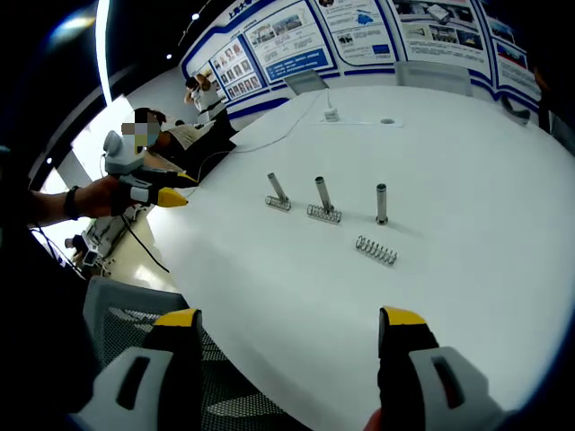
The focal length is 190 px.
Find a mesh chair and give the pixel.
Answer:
[126, 311]

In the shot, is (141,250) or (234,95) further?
(234,95)

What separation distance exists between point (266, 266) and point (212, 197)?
288 mm

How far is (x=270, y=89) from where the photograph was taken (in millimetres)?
2402

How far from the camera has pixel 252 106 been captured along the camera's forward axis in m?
2.918

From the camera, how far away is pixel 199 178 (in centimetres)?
56.4

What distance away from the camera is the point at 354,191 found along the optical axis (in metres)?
0.282

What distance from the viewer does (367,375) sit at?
11.9 centimetres

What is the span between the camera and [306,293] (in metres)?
0.203

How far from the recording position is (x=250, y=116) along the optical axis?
3.150m

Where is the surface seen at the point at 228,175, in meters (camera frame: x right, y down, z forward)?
(-0.175, -0.132, 0.499)

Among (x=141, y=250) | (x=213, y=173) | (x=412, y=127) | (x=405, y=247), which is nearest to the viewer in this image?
(x=405, y=247)

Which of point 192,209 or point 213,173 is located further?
point 213,173

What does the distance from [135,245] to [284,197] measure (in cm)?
333.3

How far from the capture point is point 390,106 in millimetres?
485

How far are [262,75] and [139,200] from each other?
3016 mm

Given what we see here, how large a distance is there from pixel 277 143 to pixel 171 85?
4.658m

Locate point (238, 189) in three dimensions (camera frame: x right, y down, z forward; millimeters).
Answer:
(-122, -78, 422)
